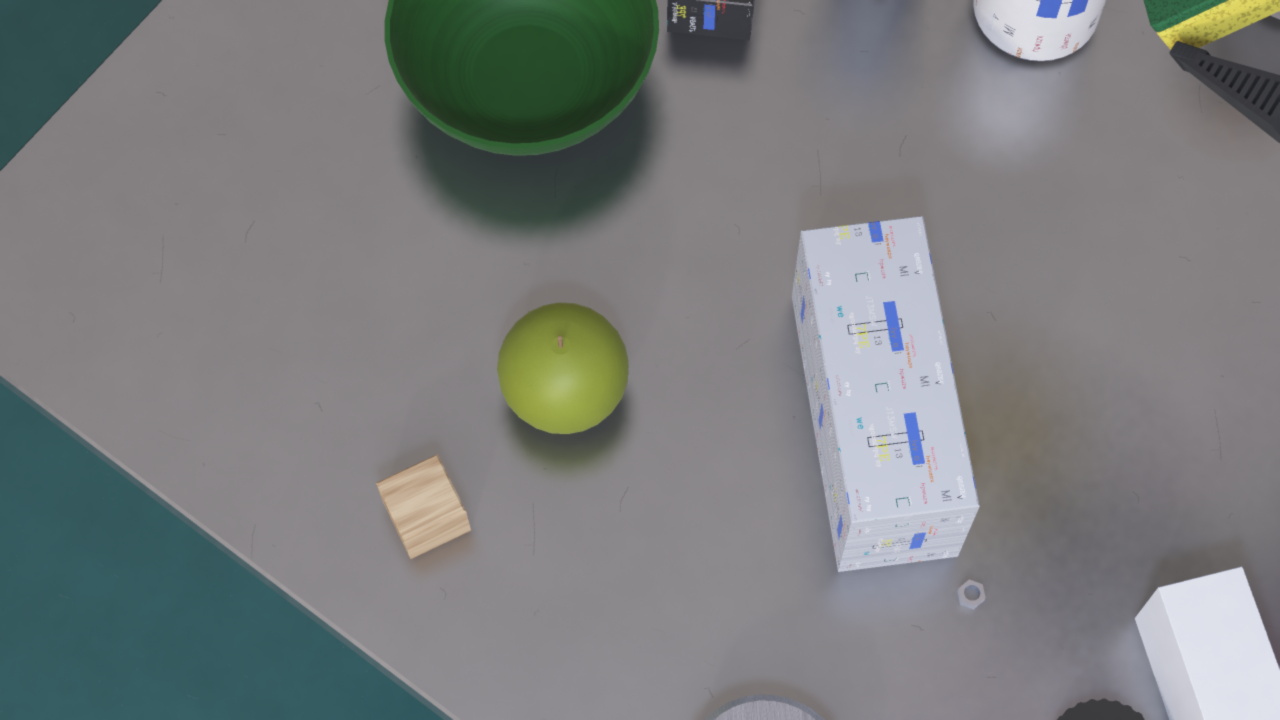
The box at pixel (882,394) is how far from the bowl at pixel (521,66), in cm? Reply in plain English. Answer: 31.6 centimeters
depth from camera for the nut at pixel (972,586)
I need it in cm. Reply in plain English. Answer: 118.7 centimeters from the camera.
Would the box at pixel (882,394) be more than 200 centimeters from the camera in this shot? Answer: no
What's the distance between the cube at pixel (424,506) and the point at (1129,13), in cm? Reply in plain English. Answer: Around 51.0 centimeters, point to point.
